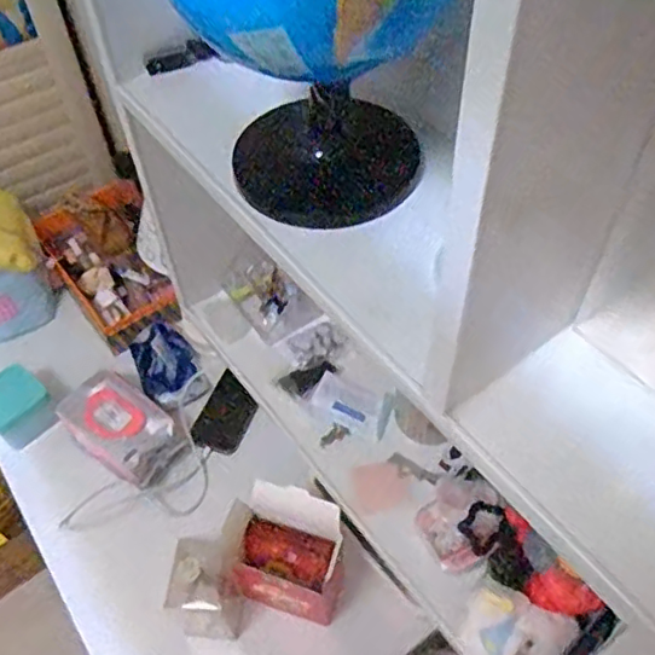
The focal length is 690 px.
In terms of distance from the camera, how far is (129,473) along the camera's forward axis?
1.085m

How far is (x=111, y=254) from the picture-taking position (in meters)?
1.509

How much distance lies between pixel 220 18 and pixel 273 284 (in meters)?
0.549

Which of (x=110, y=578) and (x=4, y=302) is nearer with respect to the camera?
(x=110, y=578)

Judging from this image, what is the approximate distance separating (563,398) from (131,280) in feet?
3.765

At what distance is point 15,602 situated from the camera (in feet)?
6.727

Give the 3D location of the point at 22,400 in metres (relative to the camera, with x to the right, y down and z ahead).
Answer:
(-0.522, 0.125, 1.189)

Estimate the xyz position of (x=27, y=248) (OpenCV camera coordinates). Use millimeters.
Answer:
(-568, -150, 1315)

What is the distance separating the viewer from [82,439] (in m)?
1.122

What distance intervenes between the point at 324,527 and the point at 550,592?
1.133 ft

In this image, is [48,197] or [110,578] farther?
[48,197]

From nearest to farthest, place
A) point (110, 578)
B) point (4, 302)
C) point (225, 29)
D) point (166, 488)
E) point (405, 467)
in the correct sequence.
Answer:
1. point (225, 29)
2. point (405, 467)
3. point (110, 578)
4. point (166, 488)
5. point (4, 302)

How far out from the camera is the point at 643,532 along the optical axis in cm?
42.1

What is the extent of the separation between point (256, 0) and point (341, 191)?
0.187 m

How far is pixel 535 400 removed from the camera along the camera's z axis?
1.464 feet

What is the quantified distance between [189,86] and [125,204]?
86.0cm

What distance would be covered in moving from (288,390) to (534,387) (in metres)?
0.448

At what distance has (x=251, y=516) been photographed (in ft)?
2.995

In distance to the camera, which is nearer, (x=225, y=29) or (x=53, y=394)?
(x=225, y=29)

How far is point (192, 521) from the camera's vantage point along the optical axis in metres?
1.095

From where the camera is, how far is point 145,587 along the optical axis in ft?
3.356

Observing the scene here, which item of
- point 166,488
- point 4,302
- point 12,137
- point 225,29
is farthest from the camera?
point 12,137

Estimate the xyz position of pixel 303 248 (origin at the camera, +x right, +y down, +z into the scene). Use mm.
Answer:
(-18, -60, 523)
